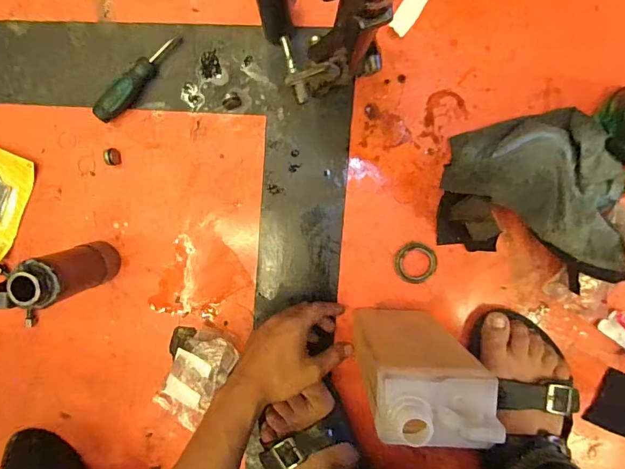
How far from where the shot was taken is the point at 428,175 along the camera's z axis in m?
0.51

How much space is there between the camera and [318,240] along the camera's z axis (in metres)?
0.52

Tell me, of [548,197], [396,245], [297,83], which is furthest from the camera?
[396,245]

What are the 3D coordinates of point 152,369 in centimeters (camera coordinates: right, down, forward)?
(-21.2, 17.9, 53.5)

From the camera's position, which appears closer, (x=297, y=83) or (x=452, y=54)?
(x=297, y=83)

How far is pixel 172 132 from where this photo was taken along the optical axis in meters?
0.50

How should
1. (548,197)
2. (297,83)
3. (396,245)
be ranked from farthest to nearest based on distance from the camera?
(396,245), (548,197), (297,83)

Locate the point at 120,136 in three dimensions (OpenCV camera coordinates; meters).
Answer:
(-0.239, -0.123, 0.502)

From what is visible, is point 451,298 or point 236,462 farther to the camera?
point 451,298

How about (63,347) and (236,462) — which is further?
(63,347)

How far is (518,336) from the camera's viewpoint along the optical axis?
0.51 m

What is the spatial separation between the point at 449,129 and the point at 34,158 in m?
0.51

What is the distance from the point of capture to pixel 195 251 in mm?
516

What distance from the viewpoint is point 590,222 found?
0.49 meters

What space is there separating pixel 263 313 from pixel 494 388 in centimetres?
27.8

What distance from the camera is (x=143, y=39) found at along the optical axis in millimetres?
489

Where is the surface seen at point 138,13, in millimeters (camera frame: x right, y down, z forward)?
(-210, -267, 487)

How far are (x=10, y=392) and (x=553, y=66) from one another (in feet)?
2.68

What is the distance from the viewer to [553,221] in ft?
1.55

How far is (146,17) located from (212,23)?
0.08 m

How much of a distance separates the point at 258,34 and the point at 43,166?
31.5 cm

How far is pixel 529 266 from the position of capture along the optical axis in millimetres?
528

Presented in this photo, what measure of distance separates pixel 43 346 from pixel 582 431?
715mm
